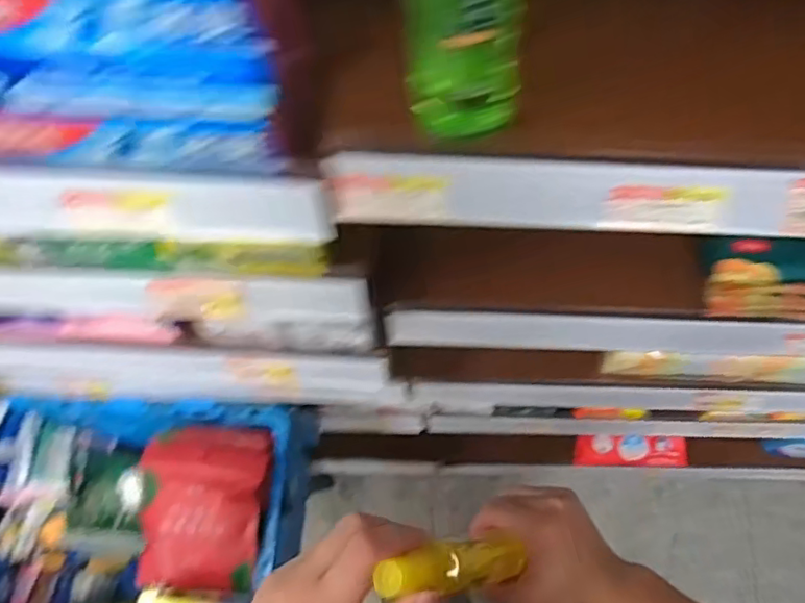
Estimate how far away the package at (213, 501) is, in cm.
81.6
